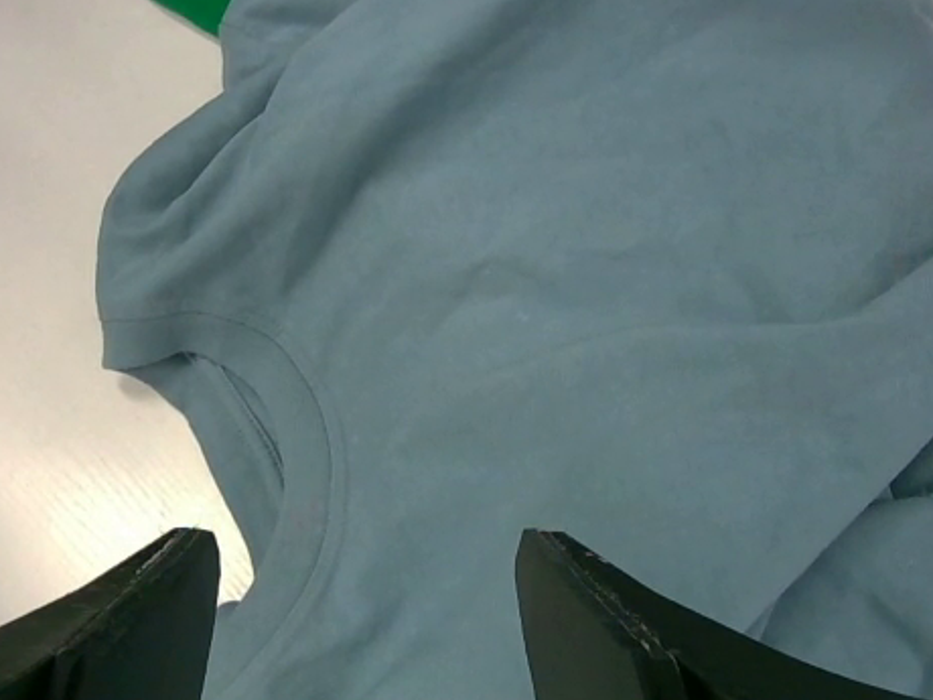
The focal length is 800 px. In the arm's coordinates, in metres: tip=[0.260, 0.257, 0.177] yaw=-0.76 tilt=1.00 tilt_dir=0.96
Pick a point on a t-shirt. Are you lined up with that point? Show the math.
T-shirt: at (621, 250)
Where the gripper would land, going straight down: (465, 543)
Gap right in the picture ~ 0.058 m
Gap up in the picture ~ 0.101 m
Picture right, in the arm's axes = (cos(yaw), sin(yaw)) = (cos(-0.76), sin(-0.76)) = (0.725, -0.689)
Picture up, in the arm's axes = (-sin(yaw), cos(yaw)) = (0.689, 0.725)
Move = gap right * picture right + gap up * picture up = 0.058 * (0.725, -0.689) + 0.101 * (0.689, 0.725) = (0.112, 0.033) m
New position = tip + move = (0.260, 0.257) + (0.112, 0.033) = (0.372, 0.290) m
Length of the move = sqrt(0.112**2 + 0.033**2) = 0.117 m
Lined up (within 0.02 m)? 0.117 >= 0.02, so no
